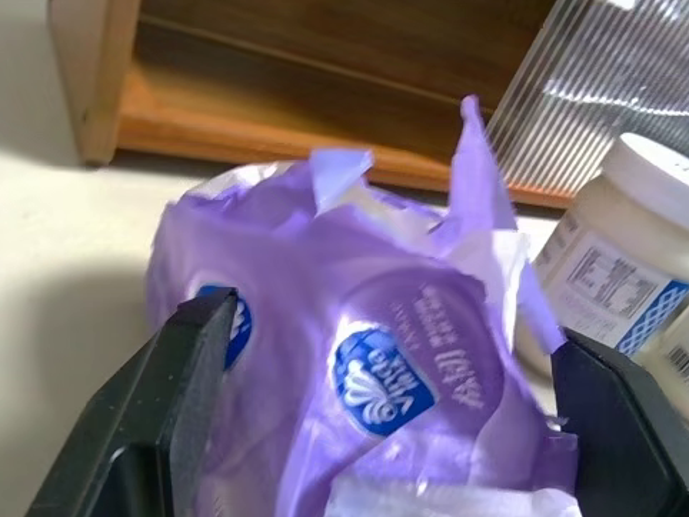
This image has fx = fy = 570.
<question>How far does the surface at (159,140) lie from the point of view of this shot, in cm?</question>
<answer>about 24.6 centimetres</answer>
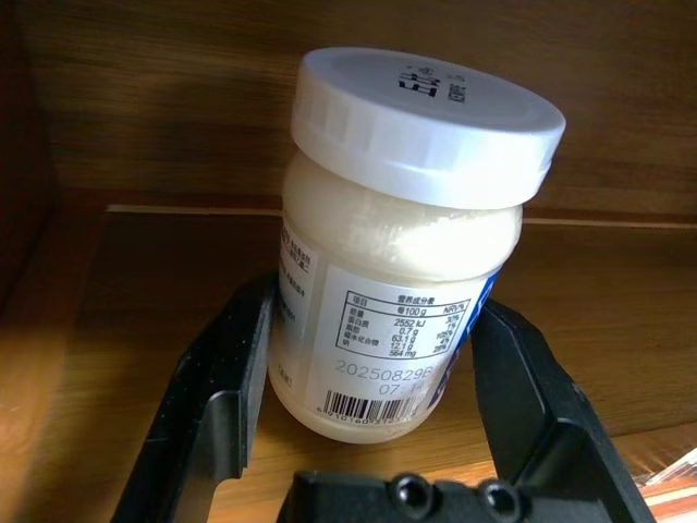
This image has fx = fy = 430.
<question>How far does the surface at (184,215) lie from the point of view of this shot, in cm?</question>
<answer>about 19.7 centimetres</answer>
